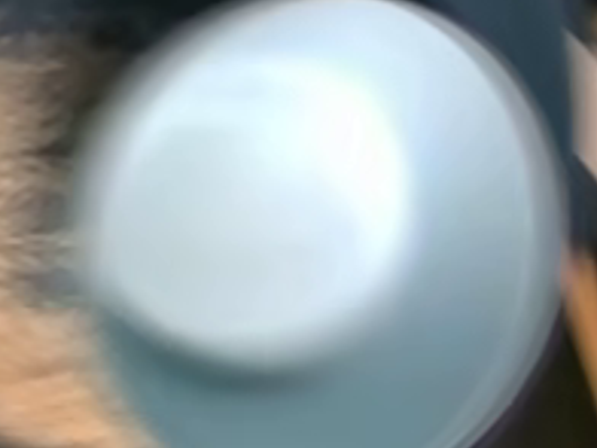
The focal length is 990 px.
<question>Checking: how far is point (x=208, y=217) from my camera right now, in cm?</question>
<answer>Point (x=208, y=217) sits about 26.5 cm away.</answer>
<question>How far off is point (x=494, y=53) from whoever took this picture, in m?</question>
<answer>0.262 m or so.</answer>
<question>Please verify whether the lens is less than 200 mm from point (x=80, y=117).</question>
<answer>nope</answer>
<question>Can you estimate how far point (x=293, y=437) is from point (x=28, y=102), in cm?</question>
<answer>It's about 10.9 cm.</answer>
